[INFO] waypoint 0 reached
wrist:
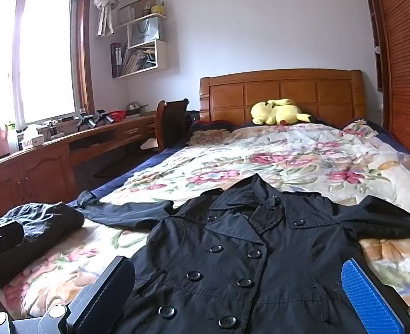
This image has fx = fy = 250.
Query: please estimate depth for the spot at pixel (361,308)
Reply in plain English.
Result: Looks like 3.0 inches.
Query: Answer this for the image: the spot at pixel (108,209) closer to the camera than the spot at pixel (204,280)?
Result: nope
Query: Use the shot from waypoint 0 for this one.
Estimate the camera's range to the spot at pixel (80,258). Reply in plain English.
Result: 19.3 inches, roughly.
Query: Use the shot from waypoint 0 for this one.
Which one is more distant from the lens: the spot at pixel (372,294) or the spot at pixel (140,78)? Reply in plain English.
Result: That would be the spot at pixel (140,78).
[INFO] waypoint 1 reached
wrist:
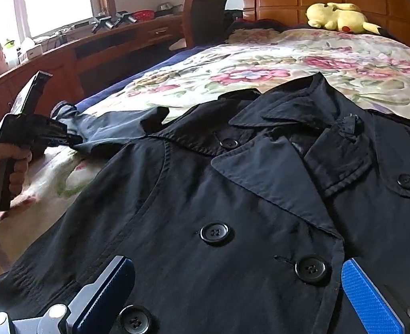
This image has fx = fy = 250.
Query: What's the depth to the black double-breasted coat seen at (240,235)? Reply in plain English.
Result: The depth is 7.5 inches.
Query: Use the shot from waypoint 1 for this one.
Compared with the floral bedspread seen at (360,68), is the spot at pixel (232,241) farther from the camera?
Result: nope
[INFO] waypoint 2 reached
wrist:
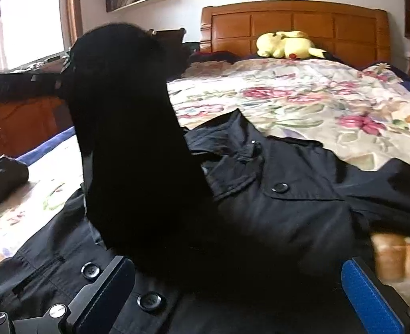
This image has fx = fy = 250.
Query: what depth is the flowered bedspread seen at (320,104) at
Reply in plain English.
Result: The flowered bedspread seen at (320,104) sits about 28.9 inches away.
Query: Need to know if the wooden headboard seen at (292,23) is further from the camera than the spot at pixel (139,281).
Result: yep
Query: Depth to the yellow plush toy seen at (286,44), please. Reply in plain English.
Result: Depth: 55.4 inches.
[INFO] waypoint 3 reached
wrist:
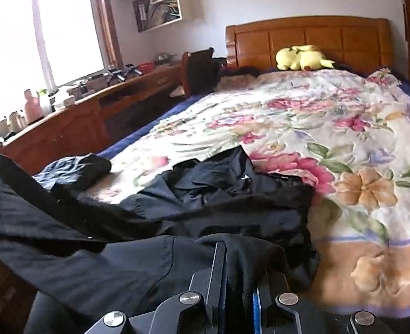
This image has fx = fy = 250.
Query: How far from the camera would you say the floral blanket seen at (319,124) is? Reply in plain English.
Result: It's roughly 32.4 inches from the lens.
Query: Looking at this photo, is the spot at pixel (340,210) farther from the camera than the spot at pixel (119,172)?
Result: nope
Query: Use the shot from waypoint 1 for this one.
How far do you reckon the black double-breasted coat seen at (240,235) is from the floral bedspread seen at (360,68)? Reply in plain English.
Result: Looks like 30.8 inches.
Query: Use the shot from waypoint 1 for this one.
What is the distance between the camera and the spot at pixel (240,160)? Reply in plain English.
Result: Roughly 10.7 inches from the viewpoint.
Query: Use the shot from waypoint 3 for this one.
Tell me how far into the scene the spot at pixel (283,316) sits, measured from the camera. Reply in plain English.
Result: Roughly 2.6 inches from the viewpoint.
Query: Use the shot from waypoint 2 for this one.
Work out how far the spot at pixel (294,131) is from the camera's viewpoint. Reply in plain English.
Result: About 22.7 inches.
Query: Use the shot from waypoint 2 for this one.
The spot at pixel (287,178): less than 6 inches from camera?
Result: nope
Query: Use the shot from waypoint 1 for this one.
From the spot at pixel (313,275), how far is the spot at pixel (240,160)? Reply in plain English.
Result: 6.0 inches or so.
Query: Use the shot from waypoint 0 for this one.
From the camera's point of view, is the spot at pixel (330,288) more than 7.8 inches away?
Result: yep
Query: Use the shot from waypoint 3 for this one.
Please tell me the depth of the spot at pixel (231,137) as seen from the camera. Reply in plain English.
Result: 34.7 inches, roughly.
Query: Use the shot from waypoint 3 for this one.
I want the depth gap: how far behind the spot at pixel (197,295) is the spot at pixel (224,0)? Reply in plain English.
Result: Roughly 71.1 inches farther from the camera.
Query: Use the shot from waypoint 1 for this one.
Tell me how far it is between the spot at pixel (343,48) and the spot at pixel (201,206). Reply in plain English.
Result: Best guess: 46.3 inches.
